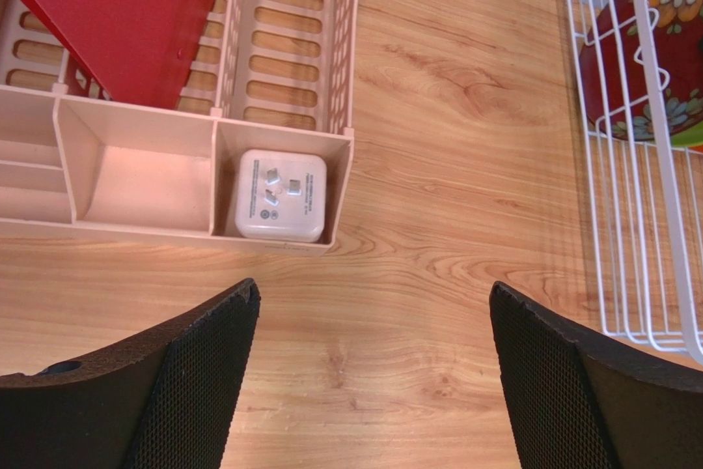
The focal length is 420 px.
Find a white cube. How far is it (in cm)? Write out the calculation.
Pixel: (280, 193)
Edge pixels: (237, 192), (325, 200)
Apparent size = sqrt((325 - 237)**2 + (200 - 192)**2) = 88 px
Actual size ~ 5.6 cm
Depth = focal length * actual size / apparent size = 420 * 5.6 / 88 = 26.7 cm
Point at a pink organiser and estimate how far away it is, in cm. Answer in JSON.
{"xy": [129, 176], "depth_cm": 28.3}
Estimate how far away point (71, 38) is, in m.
0.19
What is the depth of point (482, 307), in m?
0.37
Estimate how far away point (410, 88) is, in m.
0.39
